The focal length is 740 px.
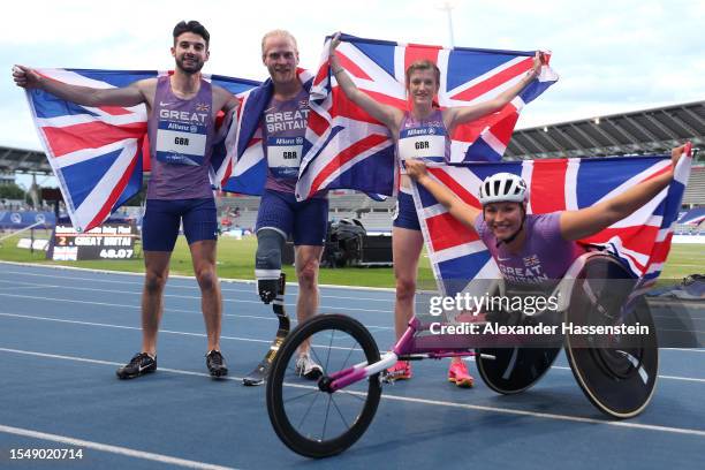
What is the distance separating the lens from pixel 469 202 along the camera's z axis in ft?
15.2

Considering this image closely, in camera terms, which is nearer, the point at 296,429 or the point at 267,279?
the point at 296,429

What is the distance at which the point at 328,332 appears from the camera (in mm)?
3703

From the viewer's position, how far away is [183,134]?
5.28 m

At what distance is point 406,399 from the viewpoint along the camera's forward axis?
4.75 metres

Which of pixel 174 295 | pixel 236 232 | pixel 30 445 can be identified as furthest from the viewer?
pixel 236 232

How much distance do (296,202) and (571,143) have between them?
167 feet

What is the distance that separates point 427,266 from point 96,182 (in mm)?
14210

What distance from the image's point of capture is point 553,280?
4.07 metres

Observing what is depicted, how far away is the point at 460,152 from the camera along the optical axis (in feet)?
17.7

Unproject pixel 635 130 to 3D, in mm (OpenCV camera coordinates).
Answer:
(18249, -6727, 47906)

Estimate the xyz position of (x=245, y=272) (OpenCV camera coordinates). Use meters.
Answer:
(-2.48, 0.87, 17.27)

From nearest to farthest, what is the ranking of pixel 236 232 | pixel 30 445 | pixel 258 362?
pixel 30 445 → pixel 258 362 → pixel 236 232

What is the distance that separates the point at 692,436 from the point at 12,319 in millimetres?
7543

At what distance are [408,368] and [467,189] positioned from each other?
1.52 metres

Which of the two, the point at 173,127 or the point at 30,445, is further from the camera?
the point at 173,127

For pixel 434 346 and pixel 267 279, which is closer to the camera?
pixel 434 346

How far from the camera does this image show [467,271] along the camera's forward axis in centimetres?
459

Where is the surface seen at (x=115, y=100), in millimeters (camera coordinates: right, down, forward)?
(-1710, -970, 5363)

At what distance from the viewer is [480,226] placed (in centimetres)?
425

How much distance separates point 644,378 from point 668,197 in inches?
40.9

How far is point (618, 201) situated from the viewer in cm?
376

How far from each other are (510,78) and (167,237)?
2.80 m
